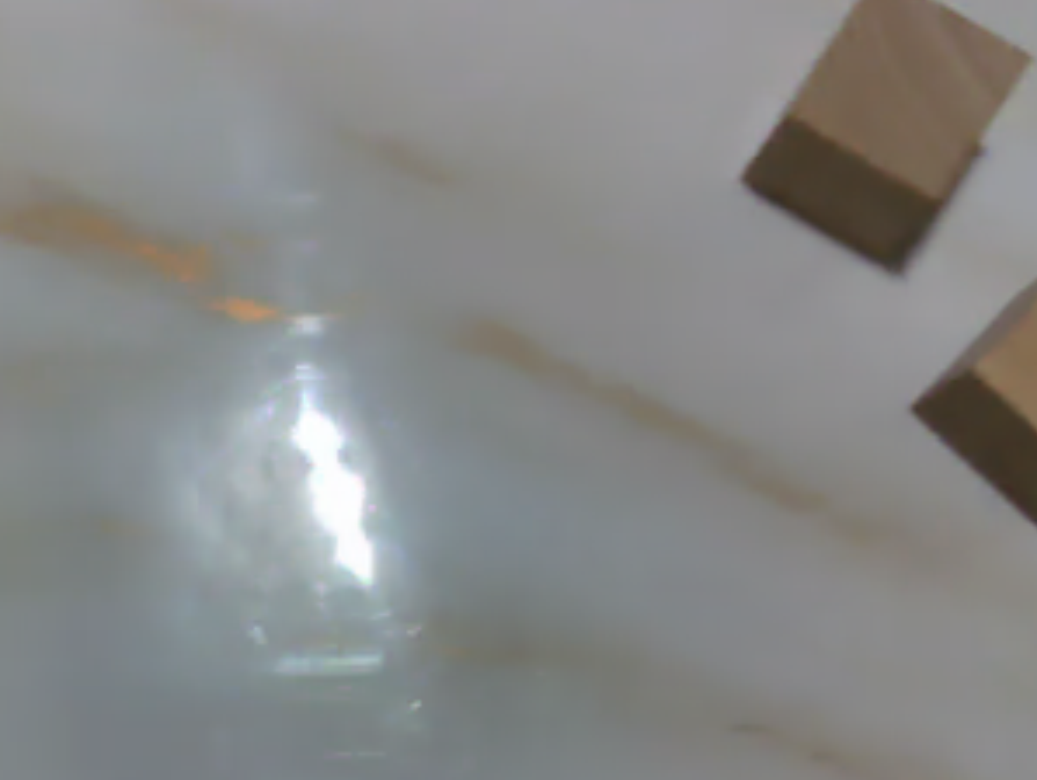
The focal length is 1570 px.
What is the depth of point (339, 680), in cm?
28.5
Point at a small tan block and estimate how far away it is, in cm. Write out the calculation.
Pixel: (864, 158)
Edges: (813, 75), (965, 167)
Span in pixels = √((965 − 813)² + (167 − 75)²) = 178 px
Physical span ≈ 2.9 cm
Distance = focal length × physical span / span in pixels = 1570 × 2.9 / 178 = 25.6 cm
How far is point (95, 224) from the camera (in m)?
0.294
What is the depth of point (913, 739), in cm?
27.9
